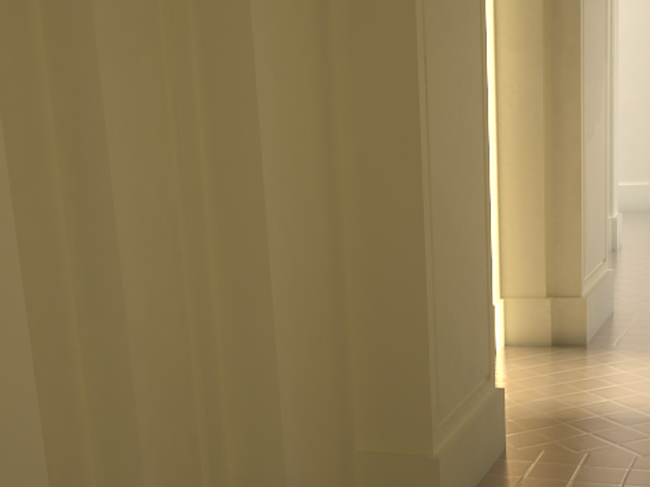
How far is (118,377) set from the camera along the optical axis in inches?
205

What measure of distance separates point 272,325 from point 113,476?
1.05m

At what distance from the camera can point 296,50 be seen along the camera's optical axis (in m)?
6.01

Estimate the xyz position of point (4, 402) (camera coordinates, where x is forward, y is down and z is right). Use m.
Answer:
(5.03, 0.67, -1.36)

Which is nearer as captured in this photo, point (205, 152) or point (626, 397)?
point (205, 152)

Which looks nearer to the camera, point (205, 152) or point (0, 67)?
point (0, 67)

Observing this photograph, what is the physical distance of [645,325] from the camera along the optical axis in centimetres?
1135

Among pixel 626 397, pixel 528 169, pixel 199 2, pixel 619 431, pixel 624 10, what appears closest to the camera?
pixel 199 2

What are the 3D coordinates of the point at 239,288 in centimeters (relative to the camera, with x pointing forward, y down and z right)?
(578, 22, -41)

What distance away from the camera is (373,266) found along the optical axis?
6579 millimetres

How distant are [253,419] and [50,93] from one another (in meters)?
1.84

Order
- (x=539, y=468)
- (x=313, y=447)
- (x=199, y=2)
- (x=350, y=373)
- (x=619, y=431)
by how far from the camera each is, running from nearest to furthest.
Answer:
1. (x=199, y=2)
2. (x=313, y=447)
3. (x=350, y=373)
4. (x=539, y=468)
5. (x=619, y=431)

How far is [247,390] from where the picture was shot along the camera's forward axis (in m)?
5.85

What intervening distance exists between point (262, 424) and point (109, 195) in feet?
4.79

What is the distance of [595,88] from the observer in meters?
11.1

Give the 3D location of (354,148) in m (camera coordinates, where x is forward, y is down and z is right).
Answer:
(6.52, -0.49, 0.16)

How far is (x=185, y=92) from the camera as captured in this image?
5.59m

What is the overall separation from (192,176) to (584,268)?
600 centimetres

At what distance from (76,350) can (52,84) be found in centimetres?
113

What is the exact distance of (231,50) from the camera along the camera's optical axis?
5606 millimetres

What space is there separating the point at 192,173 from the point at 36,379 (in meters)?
1.26

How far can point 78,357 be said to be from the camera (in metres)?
5.25

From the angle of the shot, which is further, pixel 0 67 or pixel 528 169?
pixel 528 169
